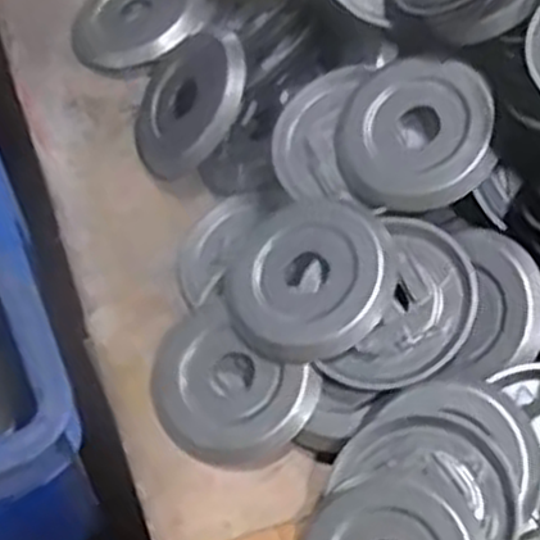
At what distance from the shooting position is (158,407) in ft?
1.59

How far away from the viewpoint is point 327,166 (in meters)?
0.52

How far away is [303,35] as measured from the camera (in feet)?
1.82

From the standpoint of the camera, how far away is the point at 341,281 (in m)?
0.47

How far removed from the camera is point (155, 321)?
51.8 centimetres

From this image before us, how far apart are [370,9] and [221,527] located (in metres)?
0.28

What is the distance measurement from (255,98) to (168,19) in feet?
0.30

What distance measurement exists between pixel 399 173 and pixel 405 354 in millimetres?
96

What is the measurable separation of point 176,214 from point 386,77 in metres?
0.14

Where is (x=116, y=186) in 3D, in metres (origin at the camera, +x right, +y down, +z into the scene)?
(-0.089, -0.047, 0.580)

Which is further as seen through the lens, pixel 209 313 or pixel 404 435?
pixel 209 313

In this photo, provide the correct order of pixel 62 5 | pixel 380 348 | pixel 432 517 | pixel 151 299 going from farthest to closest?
pixel 62 5 > pixel 151 299 > pixel 380 348 > pixel 432 517

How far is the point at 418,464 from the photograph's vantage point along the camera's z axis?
42.7cm

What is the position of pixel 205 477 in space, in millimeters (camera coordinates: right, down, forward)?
(-31, 99, 465)

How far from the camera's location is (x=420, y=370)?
0.46 meters

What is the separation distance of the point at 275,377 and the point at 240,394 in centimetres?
1.9

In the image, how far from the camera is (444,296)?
0.46m

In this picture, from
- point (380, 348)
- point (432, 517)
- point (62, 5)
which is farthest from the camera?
point (62, 5)

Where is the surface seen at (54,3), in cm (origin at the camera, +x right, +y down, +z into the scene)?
(-14.3, -17.6, 67.8)

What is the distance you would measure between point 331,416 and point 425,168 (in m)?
0.13

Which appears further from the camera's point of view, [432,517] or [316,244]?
[316,244]

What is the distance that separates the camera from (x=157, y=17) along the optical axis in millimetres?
632

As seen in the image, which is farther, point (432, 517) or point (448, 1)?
point (448, 1)
